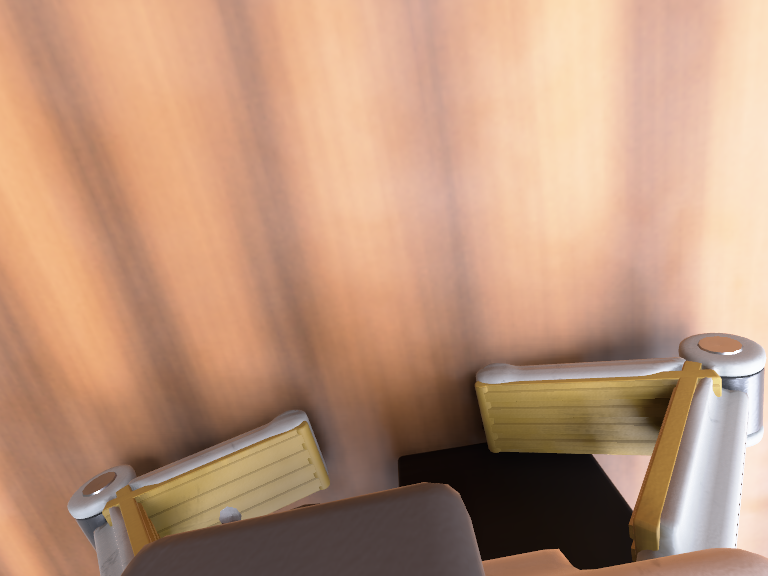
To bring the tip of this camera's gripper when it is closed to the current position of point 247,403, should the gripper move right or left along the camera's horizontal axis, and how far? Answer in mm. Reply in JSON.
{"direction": "left", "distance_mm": 50}

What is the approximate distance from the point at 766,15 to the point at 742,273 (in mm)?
66

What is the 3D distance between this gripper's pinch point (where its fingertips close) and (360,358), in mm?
52

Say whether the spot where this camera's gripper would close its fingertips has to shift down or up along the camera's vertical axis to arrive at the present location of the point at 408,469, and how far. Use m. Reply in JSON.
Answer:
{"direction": "down", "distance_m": 0.029}

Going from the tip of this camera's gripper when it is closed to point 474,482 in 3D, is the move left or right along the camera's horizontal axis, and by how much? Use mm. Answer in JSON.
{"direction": "right", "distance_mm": 22}

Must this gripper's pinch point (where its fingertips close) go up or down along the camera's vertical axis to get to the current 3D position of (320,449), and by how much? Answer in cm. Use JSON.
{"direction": "down", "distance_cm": 2.6}

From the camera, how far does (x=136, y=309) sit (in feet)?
0.38

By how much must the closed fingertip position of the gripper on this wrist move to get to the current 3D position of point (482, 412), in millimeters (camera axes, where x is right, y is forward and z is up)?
(24, -57, -8)

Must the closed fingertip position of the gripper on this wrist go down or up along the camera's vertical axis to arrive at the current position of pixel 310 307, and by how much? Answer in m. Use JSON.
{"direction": "up", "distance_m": 0.024}

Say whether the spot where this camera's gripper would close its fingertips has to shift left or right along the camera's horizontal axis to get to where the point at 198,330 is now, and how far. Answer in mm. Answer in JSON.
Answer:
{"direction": "left", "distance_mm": 62}

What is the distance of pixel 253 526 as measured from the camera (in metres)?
0.03

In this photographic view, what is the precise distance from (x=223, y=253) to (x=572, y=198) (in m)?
0.10

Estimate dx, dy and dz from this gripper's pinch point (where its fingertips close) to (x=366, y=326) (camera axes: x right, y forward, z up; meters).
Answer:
(-0.010, -0.053, 0.018)

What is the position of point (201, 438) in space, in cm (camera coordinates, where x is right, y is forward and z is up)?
(-6.2, 12.9, -5.1)

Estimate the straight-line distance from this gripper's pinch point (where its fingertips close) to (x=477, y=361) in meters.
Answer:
0.06

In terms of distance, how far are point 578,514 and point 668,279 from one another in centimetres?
7.1

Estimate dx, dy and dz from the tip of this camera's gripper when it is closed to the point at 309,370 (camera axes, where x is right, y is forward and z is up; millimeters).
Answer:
(-29, -49, 3)

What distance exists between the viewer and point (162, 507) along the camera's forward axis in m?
0.11

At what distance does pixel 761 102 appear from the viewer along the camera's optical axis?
98mm

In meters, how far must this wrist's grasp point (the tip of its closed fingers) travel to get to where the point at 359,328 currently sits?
0.06
